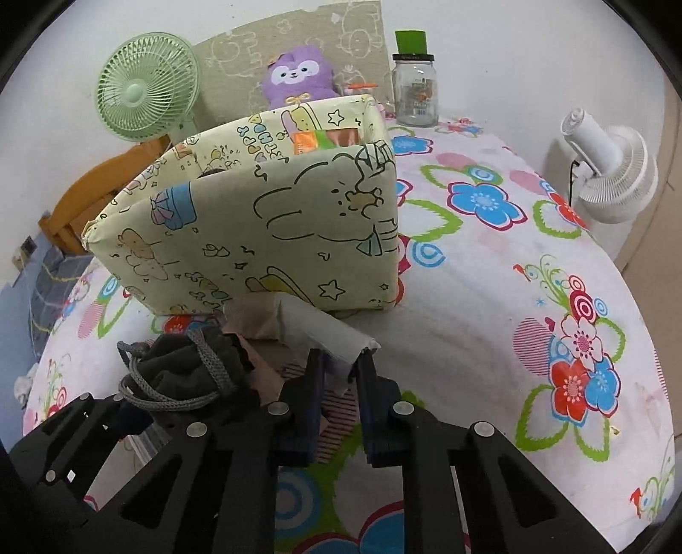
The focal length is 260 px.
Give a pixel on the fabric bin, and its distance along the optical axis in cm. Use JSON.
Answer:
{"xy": [273, 239], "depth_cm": 11.0}

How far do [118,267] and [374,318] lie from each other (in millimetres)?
166

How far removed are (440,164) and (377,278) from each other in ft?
0.751

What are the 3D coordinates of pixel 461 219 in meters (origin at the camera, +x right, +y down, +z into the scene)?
(0.105, -0.062, 0.200)

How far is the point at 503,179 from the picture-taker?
23.9cm

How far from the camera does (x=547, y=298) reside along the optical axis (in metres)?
0.139

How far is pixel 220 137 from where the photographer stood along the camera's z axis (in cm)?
19.7

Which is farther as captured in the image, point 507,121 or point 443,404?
point 507,121

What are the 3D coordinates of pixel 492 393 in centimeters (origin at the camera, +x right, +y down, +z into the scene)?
(8.0, 5.3, 11.2)

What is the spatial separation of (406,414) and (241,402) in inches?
2.87

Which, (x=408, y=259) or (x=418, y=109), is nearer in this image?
(x=408, y=259)

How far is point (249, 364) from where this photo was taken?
13.2 centimetres

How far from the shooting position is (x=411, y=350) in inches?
5.41

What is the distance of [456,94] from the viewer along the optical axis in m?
0.421

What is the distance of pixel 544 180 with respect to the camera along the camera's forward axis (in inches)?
9.29

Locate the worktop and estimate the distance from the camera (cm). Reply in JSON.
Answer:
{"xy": [469, 307], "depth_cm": 14.7}

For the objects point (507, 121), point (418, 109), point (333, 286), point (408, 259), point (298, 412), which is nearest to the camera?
point (298, 412)

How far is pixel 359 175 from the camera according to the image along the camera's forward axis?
0.085 meters

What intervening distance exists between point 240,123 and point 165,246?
151 mm
